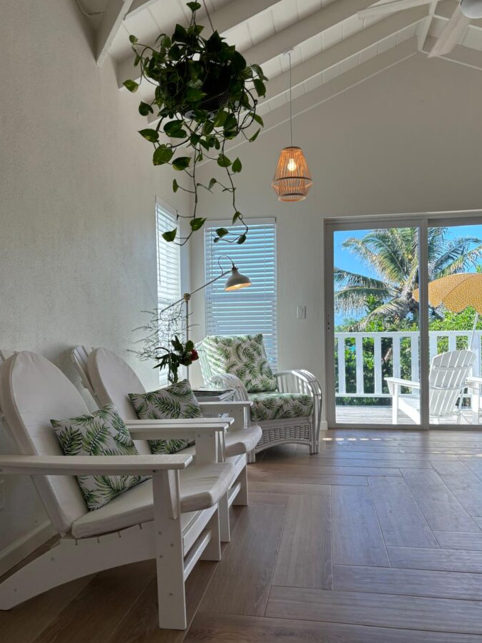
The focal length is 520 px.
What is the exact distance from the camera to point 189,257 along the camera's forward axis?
5348 millimetres

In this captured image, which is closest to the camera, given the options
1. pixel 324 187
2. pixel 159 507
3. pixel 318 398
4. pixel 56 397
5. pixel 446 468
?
pixel 159 507

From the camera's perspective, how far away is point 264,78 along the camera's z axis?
2.08m

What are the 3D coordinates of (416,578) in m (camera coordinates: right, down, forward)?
(0.69, 1.01, 2.06)

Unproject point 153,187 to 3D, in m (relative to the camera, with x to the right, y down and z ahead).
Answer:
(-0.70, -1.07, 4.21)

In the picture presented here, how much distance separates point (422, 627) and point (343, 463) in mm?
2183

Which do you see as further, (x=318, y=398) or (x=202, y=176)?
(x=202, y=176)

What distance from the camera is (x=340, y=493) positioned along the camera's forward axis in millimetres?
3150

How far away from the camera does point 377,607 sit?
6.03ft

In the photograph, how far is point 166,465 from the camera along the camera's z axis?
5.46ft

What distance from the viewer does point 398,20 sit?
4.60 meters

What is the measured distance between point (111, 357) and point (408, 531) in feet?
5.81

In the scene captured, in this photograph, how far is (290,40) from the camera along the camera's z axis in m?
4.15

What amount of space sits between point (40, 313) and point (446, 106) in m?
4.35

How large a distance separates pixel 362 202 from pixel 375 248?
47 cm

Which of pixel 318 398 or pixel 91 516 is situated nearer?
pixel 91 516

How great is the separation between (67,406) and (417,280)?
3968 millimetres

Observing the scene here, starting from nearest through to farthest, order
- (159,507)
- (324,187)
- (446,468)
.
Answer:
(159,507)
(446,468)
(324,187)

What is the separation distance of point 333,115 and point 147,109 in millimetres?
3563

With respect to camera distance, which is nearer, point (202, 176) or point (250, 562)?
point (250, 562)

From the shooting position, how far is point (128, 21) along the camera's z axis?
3237 mm

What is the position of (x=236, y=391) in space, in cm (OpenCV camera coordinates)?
(-3, 52, 389)

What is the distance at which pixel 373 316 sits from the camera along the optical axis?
5249mm
